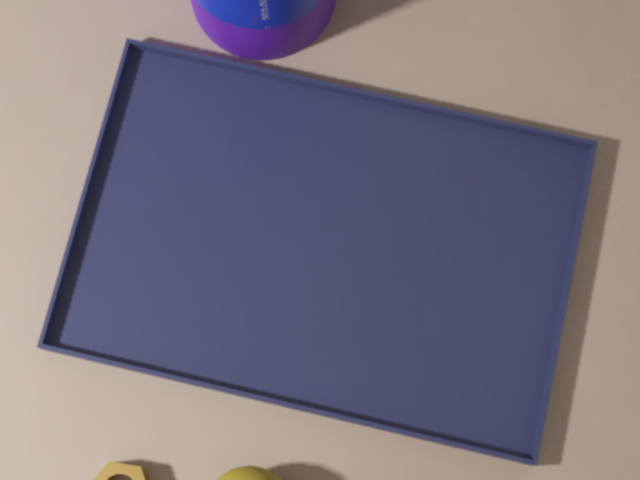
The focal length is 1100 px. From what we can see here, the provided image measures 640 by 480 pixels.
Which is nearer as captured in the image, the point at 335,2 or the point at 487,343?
the point at 487,343

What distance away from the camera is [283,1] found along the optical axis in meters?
0.496

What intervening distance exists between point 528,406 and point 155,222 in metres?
0.201

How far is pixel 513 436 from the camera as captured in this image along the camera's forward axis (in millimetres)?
515

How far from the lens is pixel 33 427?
1.708 ft

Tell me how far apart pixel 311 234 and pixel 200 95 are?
91 mm

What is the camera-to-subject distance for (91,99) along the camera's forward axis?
55.6 cm

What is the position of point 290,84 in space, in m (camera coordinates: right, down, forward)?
(-0.015, -0.079, 0.554)

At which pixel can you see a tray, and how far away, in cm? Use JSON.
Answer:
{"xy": [325, 250], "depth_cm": 53.5}

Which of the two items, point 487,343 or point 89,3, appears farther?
point 89,3

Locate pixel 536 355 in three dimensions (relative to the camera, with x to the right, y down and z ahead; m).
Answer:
(0.103, 0.055, 0.523)

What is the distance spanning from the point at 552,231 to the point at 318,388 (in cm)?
13.8

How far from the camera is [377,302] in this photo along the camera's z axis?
529 millimetres

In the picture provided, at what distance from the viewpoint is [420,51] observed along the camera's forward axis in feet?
1.838

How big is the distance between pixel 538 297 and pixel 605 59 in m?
0.130

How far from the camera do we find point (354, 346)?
0.525 m

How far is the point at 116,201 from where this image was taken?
54.1 cm
